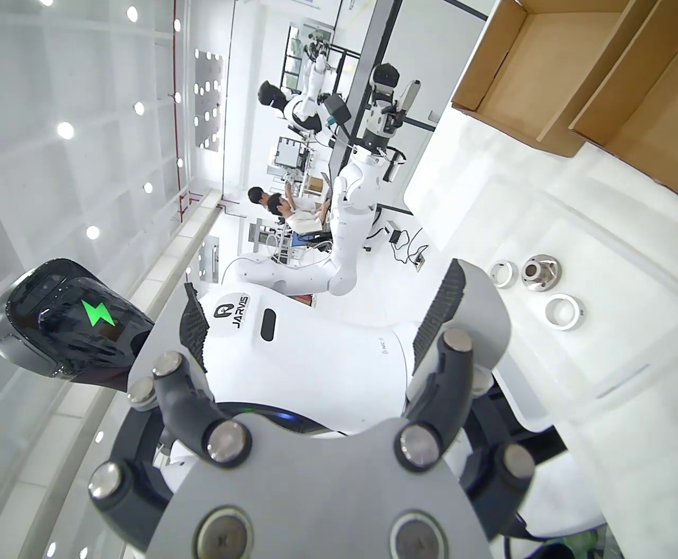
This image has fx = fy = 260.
In the depth comparison of the spot at pixel column 487, row 344 and the spot at pixel column 125, row 290, the closer one is the spot at pixel column 487, row 344.
From the viewpoint of this photo, the spot at pixel column 526, row 187 is 0.42 m away.
From the lens, the spot at pixel column 560, row 219 is about 0.35 m away.
In this image, the depth of the spot at pixel column 196, row 227 is roughly 5.46 m.
